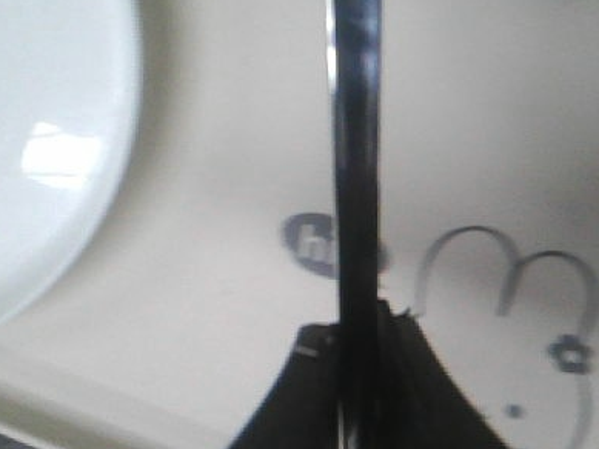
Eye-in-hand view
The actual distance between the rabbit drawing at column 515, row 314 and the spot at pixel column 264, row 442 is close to 147 mm.
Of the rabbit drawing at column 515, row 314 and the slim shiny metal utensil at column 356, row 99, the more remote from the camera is the rabbit drawing.
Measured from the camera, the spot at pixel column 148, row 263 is 230 mm away.
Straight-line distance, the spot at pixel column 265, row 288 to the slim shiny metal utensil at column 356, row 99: 144 mm.
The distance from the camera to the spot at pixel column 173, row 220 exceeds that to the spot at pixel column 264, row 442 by 144 mm.
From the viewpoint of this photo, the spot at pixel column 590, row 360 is 213 mm away.
